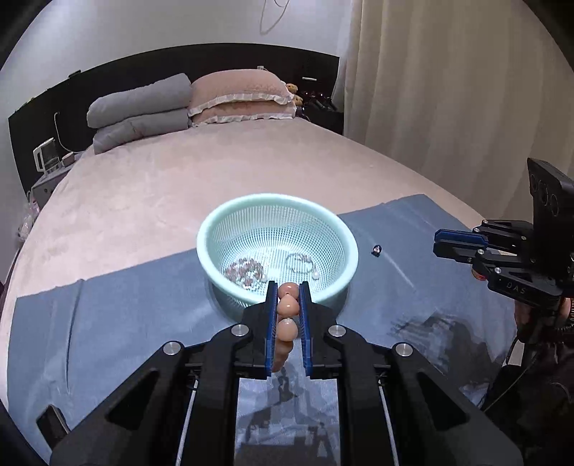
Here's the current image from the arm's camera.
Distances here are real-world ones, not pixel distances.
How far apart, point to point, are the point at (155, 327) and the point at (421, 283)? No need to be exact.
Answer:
422mm.
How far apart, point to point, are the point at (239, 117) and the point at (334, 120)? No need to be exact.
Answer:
810mm.
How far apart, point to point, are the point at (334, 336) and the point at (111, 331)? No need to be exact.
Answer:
310mm.
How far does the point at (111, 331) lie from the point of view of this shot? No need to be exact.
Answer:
211mm.
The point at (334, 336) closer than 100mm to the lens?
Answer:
Yes.
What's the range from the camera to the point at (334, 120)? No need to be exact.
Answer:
1588mm.
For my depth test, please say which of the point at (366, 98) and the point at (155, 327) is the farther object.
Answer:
The point at (366, 98).
